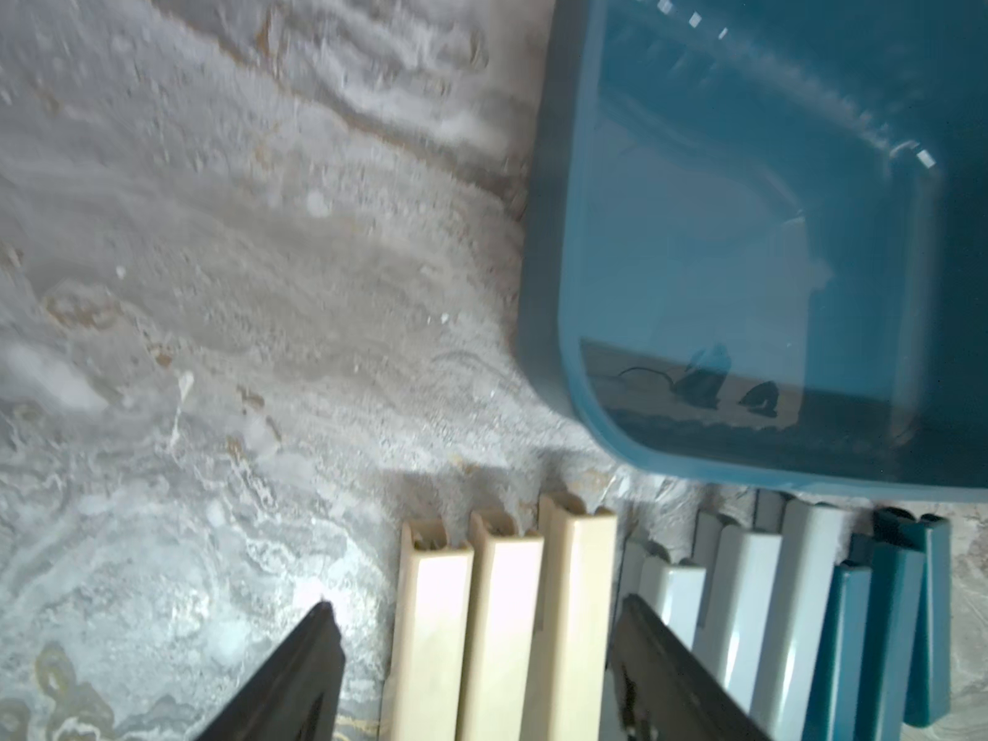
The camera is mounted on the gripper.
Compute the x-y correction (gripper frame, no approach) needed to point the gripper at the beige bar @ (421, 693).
left 0.9 inches, then down 3.6 inches
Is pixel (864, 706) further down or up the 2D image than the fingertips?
down
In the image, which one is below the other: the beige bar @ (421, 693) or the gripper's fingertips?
the beige bar @ (421, 693)
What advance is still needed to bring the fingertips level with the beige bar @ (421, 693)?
about 1.3 inches
